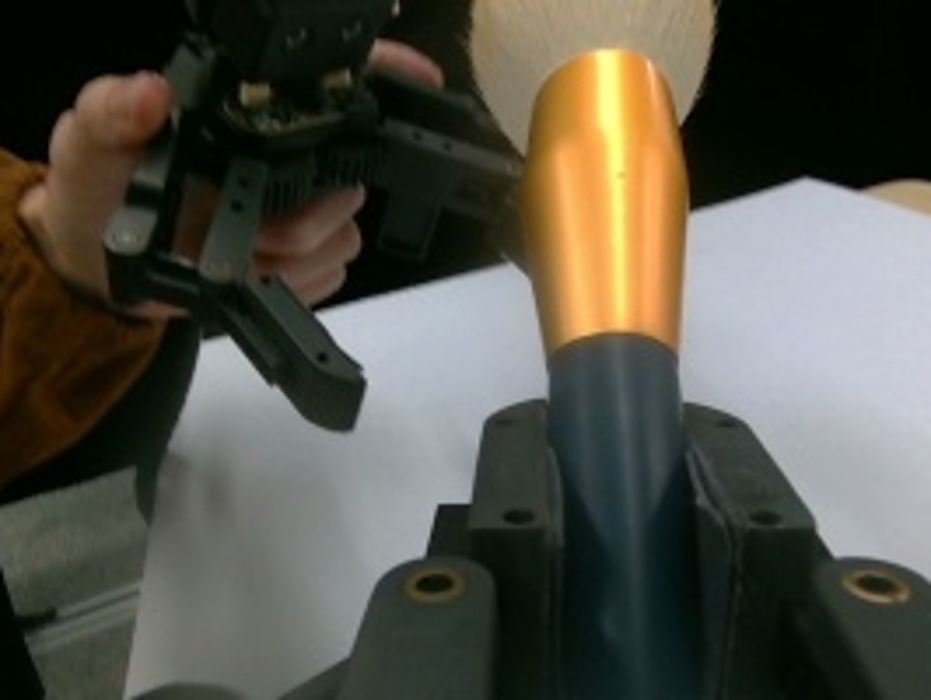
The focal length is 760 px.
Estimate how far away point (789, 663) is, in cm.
7.0
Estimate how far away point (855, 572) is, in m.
0.07
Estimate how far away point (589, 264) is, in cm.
8.5
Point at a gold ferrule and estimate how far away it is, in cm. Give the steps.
Position in the image: (607, 169)
Opposite edges: (523, 201), (687, 201)
Size in the image = 687 - 523 = 164 px
Physical size ≈ 2.0 cm
Depth = focal length × physical size / size in the image = 760 × 2.0 / 164 = 9.3 cm
